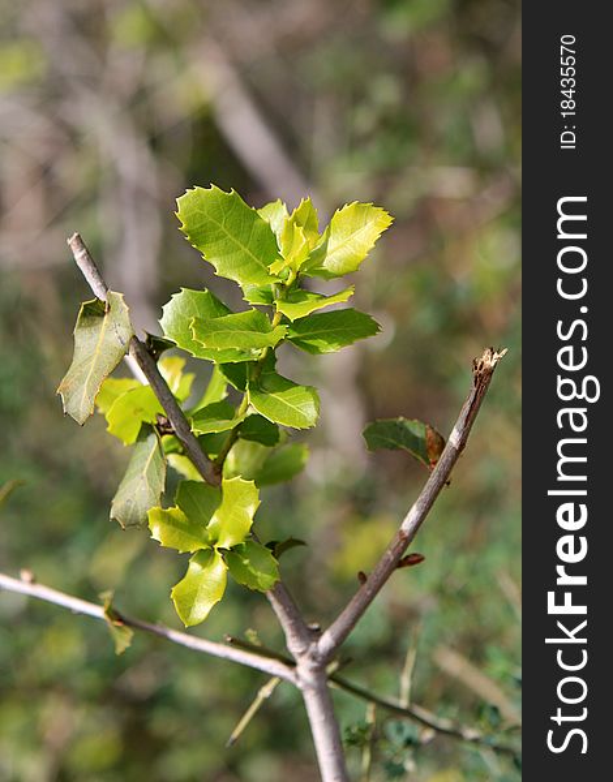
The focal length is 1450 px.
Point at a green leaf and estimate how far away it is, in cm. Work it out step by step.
Pixel: (94, 352)
Endpoints: (72, 416), (116, 293)
Apparent size = √((116 − 72)² + (416 − 293)²) = 131 px
Real size ≈ 3.0 cm
Depth = focal length × real size ÷ apparent size = 1450 × 3.0 ÷ 131 = 33.2 cm
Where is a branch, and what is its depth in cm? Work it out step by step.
Pixel: (193, 448)
Endpoints: (72, 237), (307, 648)
Apparent size = √((307 − 72)² + (648 − 237)²) = 473 px
Real size ≈ 11.2 cm
Depth = focal length × real size ÷ apparent size = 1450 × 11.2 ÷ 473 = 34.3 cm
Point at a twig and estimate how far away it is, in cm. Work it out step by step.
Pixel: (415, 510)
Endpoints: (326, 661), (504, 351)
Apparent size = √((504 − 326)² + (661 − 351)²) = 357 px
Real size ≈ 8.5 cm
Depth = focal length × real size ÷ apparent size = 1450 × 8.5 ÷ 357 = 34.5 cm
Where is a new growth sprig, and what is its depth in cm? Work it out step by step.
Pixel: (235, 365)
Endpoints: (180, 615), (282, 205)
Apparent size = √((282 − 180)² + (615 − 205)²) = 422 px
Real size ≈ 10.1 cm
Depth = focal length × real size ÷ apparent size = 1450 × 10.1 ÷ 422 = 34.7 cm
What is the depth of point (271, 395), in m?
0.342
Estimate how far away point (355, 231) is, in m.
0.345
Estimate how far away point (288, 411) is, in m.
0.336
